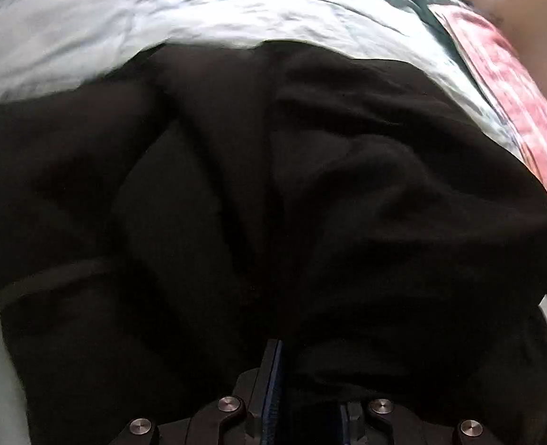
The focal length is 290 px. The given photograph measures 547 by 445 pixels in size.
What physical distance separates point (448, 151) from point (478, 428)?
0.125 meters

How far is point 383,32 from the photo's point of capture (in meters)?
0.503

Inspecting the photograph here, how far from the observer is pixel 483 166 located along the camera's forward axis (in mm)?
115

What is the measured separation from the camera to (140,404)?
0.102 metres

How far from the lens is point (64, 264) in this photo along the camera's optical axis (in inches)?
4.92

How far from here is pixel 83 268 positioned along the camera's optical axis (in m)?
0.128

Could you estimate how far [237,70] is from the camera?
0.552 feet

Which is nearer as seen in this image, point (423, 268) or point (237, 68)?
point (423, 268)

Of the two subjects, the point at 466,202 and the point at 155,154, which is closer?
the point at 466,202

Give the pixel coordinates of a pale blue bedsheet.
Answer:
[79,34]

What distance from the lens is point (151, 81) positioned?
0.169m

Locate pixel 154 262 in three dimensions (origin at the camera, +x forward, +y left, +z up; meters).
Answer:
(0.125, 0.054, -0.016)

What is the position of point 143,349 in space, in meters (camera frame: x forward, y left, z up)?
(0.117, 0.062, -0.055)

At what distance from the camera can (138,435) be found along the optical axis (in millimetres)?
59

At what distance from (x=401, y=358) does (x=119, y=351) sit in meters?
0.126

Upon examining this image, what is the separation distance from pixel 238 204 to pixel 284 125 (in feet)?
0.177

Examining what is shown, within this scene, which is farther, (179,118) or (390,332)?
(179,118)

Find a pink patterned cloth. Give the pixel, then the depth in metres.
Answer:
(533, 105), 0.531 metres
